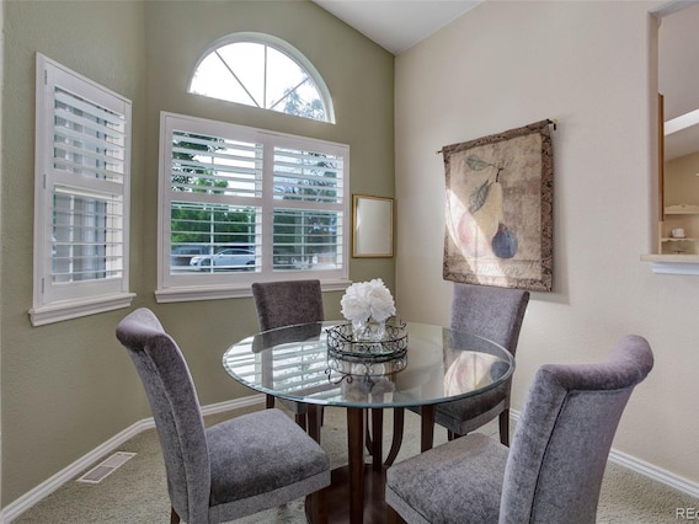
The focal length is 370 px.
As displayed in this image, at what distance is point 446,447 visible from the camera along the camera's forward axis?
143 cm

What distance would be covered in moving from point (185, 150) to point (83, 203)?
32.8 inches

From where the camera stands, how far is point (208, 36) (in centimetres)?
295

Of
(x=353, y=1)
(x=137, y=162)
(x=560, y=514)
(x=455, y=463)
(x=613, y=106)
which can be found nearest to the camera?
(x=560, y=514)

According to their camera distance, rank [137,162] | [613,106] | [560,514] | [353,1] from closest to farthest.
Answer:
[560,514]
[613,106]
[137,162]
[353,1]

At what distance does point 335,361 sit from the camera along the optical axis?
1.72 m

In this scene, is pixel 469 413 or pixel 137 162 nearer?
pixel 469 413

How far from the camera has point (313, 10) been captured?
3468 mm

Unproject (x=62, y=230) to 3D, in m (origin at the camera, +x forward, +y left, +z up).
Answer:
(2.16, 1.62, 0.18)

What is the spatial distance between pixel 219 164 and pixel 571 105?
258cm

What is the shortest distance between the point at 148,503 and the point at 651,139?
3.32 metres

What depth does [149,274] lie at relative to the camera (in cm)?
276

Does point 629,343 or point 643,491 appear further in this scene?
point 643,491

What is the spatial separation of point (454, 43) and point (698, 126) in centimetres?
337

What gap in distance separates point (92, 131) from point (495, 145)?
9.09ft

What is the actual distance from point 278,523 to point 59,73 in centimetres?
260

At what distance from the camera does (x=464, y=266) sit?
3128 mm

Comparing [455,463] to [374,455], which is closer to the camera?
[455,463]

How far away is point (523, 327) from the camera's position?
277 cm

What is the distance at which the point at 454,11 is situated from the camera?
10.4 ft

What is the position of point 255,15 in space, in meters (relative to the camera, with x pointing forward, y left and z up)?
(3.16, 0.78, 2.07)

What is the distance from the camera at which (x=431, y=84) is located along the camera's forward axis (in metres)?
3.51

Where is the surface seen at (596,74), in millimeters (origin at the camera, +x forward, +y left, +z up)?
(2276, -1543, 1172)
